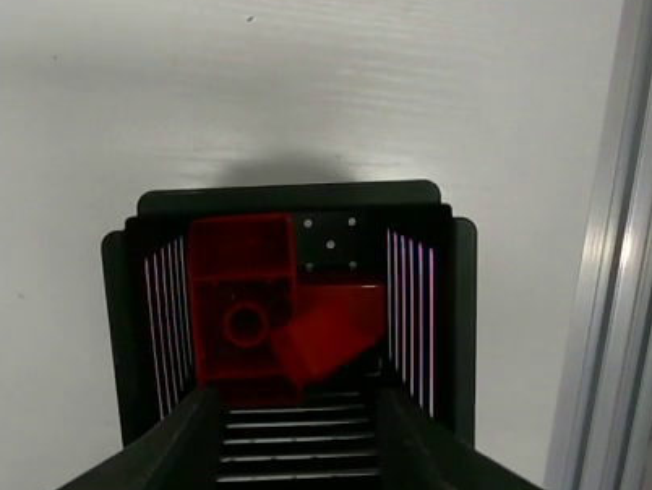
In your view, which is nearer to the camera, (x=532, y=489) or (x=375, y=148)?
(x=532, y=489)

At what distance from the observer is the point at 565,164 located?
10.16 inches

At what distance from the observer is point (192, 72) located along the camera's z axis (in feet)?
0.79

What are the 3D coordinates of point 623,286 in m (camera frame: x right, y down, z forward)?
(0.126, 0.018, 0.272)

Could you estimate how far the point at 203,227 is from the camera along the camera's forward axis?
0.625 feet

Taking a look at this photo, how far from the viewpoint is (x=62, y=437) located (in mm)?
254

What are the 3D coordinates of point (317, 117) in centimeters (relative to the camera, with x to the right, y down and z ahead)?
(-0.4, -4.8, 24.8)

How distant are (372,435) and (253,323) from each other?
0.05m

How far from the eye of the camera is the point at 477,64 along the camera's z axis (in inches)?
9.85

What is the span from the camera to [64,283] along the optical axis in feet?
0.81

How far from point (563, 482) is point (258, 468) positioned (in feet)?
0.55

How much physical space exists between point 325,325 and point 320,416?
0.03 meters

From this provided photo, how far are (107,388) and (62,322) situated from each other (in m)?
0.03

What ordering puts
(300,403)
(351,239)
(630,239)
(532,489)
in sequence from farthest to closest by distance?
(630,239), (351,239), (300,403), (532,489)

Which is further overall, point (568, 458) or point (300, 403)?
point (568, 458)

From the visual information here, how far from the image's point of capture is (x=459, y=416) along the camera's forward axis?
0.505 ft

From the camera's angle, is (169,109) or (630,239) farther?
(630,239)

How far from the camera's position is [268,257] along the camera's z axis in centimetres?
19.3

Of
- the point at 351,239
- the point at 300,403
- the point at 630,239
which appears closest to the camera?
the point at 300,403

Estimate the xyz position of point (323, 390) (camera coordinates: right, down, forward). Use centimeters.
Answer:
(-0.1, 5.4, 23.4)

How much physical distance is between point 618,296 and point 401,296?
0.12 metres

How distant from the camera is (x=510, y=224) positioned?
0.26 metres

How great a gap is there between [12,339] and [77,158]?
3.03 inches
